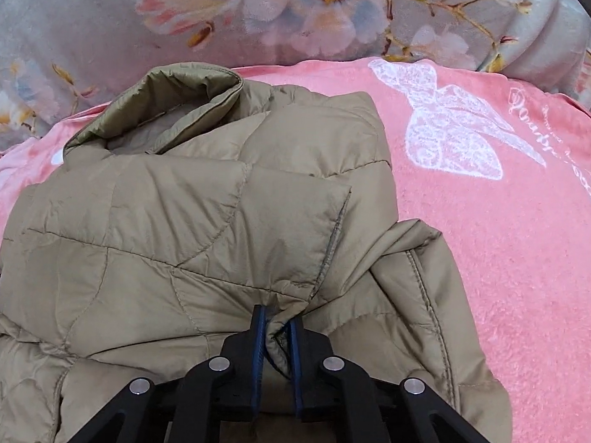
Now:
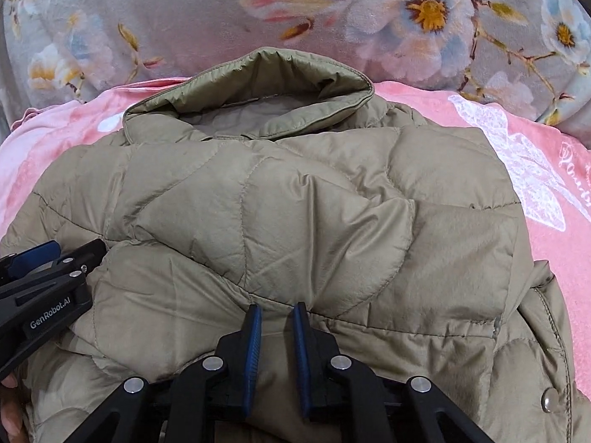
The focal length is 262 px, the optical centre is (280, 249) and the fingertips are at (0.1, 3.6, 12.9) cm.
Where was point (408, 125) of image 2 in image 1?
[279, 106]
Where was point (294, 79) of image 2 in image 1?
[184, 88]
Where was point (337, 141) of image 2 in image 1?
[199, 143]
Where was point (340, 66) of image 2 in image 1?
[210, 69]
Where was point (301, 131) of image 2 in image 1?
[176, 142]
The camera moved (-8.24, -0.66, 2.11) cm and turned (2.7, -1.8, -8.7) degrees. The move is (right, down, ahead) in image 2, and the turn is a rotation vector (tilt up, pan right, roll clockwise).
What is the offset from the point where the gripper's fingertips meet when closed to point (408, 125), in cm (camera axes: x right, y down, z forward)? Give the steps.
In image 1: (279, 106)
Lens distortion: too large to triangulate
Depth by eye ≈ 18.0 cm
Right of the camera ≈ 10.6 cm
Down from the camera ≈ -10.3 cm
Offset = (right, down, depth) - fingertips = (10.6, -10.3, 18.0) - (0.1, 3.6, 12.9) = (10.5, -13.9, 5.1) cm
If I closed now, would that point be between the fingertips? no
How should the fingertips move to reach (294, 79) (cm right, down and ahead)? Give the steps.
In image 1: (184, 88)
Lens distortion: too large to triangulate
Depth by eye ≈ 21.3 cm
Right of the camera ≈ 1.3 cm
Down from the camera ≈ -16.5 cm
Offset = (right, down, depth) - fingertips = (1.3, -16.5, 21.3) - (0.1, 3.6, 12.9) = (1.2, -20.1, 8.4) cm
If I closed now, would that point be between the fingertips? no
